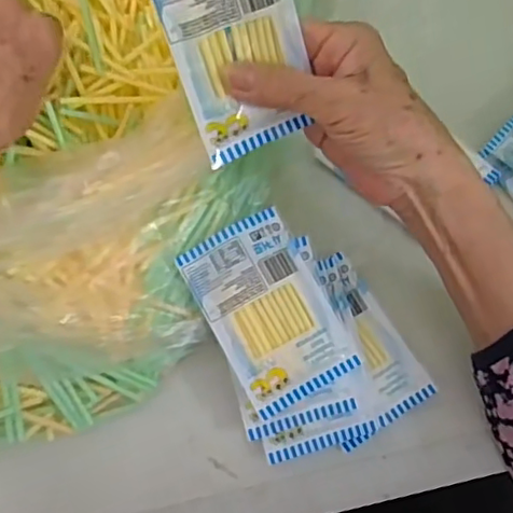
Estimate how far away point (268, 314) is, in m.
0.361
